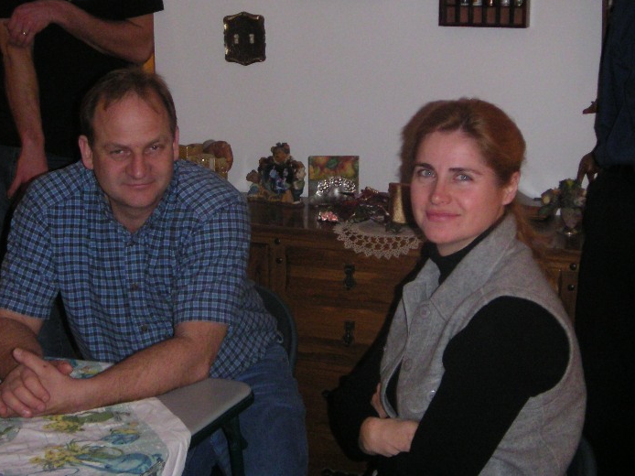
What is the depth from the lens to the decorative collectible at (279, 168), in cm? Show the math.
Edge pixels: (279, 142), (279, 202)
Physical size across the line of sight ≈ 16.5 cm
Size in pixels = 202 − 142 = 60 px
Focal length ≈ 1350 px
Distance = focal length × physical size ÷ size in pixels = 1350 × 16.5 ÷ 60 = 371.2 cm
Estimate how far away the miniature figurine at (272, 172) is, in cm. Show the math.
Edge pixels: (279, 142), (279, 202)
Physical size across the line of sight ≈ 16.5 cm
Size in pixels = 202 − 142 = 60 px
Distance = focal length × physical size ÷ size in pixels = 1350 × 16.5 ÷ 60 = 371.2 cm
